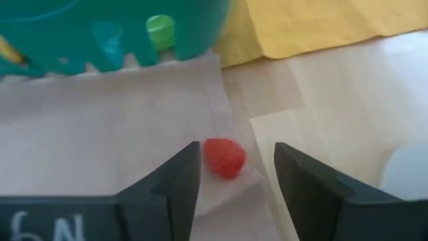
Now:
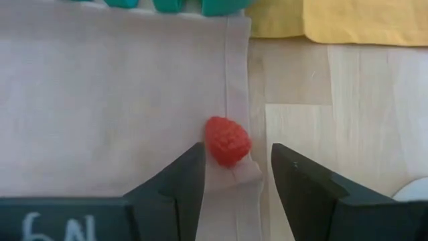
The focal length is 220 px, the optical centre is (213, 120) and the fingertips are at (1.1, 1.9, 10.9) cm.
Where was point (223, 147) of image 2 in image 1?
[221, 162]
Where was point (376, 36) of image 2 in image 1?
[322, 42]
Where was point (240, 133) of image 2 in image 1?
[234, 146]
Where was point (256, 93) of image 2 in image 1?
[239, 112]
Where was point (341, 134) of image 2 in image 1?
[321, 128]
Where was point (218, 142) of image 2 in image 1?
[216, 158]
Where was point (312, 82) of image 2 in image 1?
[283, 91]
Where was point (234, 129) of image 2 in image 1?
[228, 144]
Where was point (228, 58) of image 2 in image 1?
[207, 89]
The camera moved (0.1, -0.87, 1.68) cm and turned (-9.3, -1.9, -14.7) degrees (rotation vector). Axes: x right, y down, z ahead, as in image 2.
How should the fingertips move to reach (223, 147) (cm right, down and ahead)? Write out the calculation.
In image 1: (221, 162)
Lens distortion: small
Without the rotation = (221, 162) rotated by (9.3, 1.9, 14.7) degrees = (222, 128)
Parallax in y = 128 − 147 = -19 px
Pixels from centre = 128 − 120 = 8 px
Depth = (focal length × move down − pixels from centre × move ahead) ÷ parallax = (220 × (-0.87) − 8 × 1.68) ÷ (-19) = (-191.4 − 13.44) ÷ (-19) = -204.84 ÷ (-19) = 10.8 cm
Right of the camera = (x − centre x) × depth ÷ focal length = (223 − 213) × 10.8 ÷ 220 = 0.5 cm
Down from the camera = (y − centre y) × depth ÷ focal length = (147 − 120) × 10.8 ÷ 220 = 1.3 cm
From the fingertips = (right, down, depth) − fingertips = (0.5, 1.3, 10.8) − (1.1, 1.9, 10.9) = (-0.6, -0.6, -0.1) cm
If I closed now, would that point be between the fingertips? yes
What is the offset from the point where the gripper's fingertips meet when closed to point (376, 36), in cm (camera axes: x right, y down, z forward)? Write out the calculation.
In image 1: (322, 42)
Lens distortion: small
Without the rotation = (322, 42) rotated by (9.3, 1.9, 14.7) degrees = (361, 32)
Parallax in x = 361 − 376 = -15 px
Pixels from centre = 361 − 213 = 148 px
Depth = (focal length × move right − pixels from centre × move ahead) ÷ parallax = (220 × 0.1 − 148 × 1.68) ÷ (-15) = (22 − 248.64) ÷ (-15) = -226.64 ÷ (-15) = 15.1 cm
Right of the camera ≈ 11.3 cm
Down from the camera ≈ -5.9 cm
From the fingertips = (right, down, depth) − fingertips = (11.3, -5.9, 15.1) − (1.1, 1.9, 10.9) = (10.2, -7.8, 4.2) cm
If I closed now, would that point be between the fingertips? no
